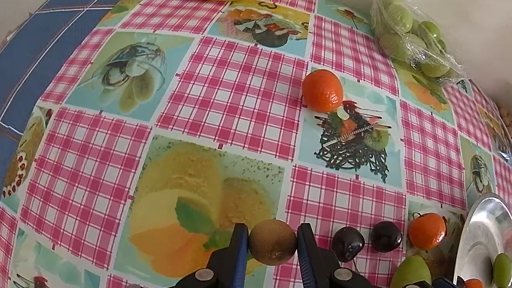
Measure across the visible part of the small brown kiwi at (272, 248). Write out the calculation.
True size ≈ 2.5 cm
Edge pixels: (272, 218), (272, 265)
Size in pixels = 265 - 218 = 47 px
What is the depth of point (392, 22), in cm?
24.0
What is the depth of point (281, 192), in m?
0.187
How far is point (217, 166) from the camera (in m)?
0.183
